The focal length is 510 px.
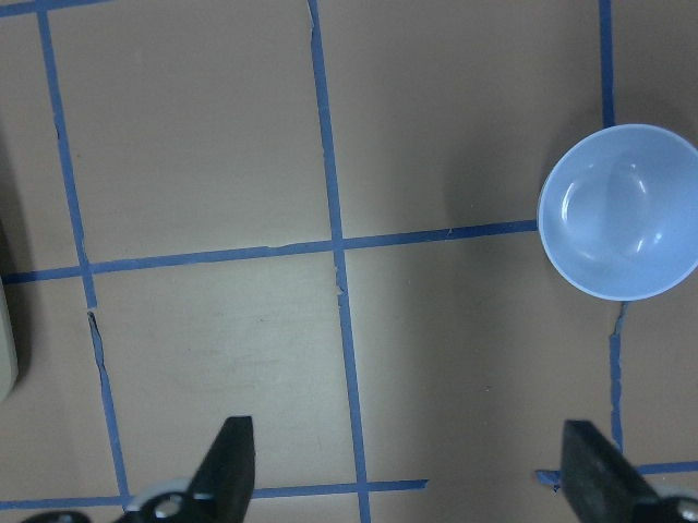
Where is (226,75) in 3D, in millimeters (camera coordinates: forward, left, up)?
(446, 111, 166)

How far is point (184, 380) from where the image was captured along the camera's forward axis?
49.2cm

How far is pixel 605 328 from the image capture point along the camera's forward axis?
0.46 meters

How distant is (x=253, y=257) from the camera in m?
0.47

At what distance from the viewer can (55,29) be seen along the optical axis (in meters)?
0.45

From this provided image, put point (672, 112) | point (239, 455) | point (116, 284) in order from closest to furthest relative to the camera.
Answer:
point (239, 455)
point (672, 112)
point (116, 284)

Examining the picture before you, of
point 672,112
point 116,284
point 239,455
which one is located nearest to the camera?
point 239,455

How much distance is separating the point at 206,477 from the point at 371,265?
355 mm

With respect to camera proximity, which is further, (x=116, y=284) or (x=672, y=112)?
(x=116, y=284)

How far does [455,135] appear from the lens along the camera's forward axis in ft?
1.45

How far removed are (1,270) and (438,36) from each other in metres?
0.46

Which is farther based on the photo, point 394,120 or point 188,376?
point 188,376

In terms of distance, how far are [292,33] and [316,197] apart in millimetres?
143

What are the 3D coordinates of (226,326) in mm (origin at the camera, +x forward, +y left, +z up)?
(481, 119, -60)

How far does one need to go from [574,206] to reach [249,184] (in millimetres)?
286

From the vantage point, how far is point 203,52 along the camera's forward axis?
1.460ft

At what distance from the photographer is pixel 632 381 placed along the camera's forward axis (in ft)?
1.52

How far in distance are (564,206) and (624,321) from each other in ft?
0.40

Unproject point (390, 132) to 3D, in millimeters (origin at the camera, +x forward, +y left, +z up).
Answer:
(444, -34, 115)

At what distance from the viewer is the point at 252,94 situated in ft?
1.47

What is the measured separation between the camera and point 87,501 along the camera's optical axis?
520 mm

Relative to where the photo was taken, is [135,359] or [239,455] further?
[135,359]
